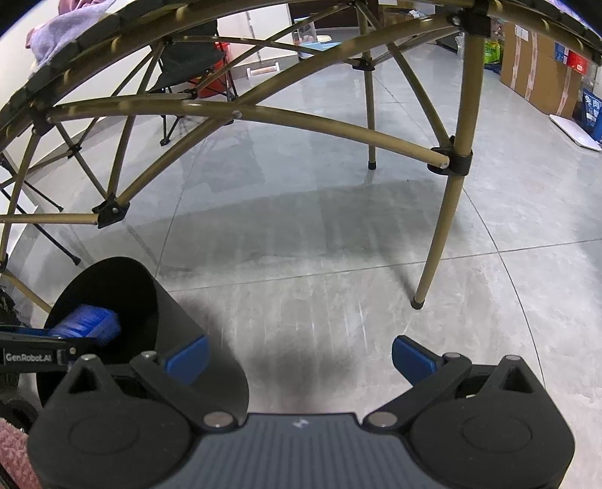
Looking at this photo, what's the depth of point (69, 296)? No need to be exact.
around 27 cm
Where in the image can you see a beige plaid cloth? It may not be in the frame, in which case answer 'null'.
null
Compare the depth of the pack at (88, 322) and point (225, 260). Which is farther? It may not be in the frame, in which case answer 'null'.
point (225, 260)
